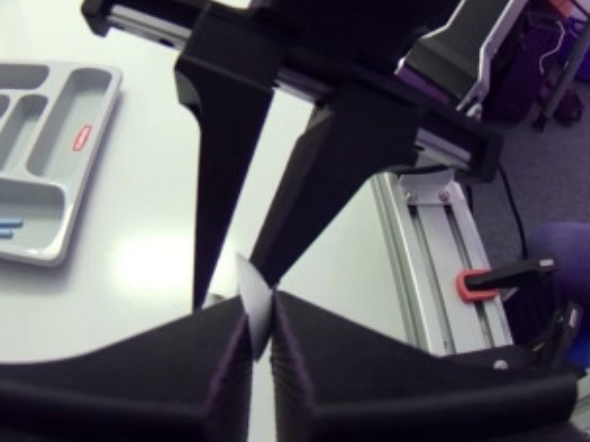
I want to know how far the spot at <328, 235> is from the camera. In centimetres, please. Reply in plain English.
The depth is 43.7 cm.
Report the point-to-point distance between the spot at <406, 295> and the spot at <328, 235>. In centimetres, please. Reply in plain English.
Just about 9.9 cm.
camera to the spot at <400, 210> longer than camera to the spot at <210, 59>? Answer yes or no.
Yes
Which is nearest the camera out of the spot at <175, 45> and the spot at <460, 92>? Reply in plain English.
Closer: the spot at <175, 45>
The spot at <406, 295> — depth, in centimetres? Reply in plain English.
I'd say 39.2 cm.
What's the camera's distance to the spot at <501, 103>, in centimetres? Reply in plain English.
164.0 cm or so.
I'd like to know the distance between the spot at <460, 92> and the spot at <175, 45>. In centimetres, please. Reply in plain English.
Just about 26.5 cm.
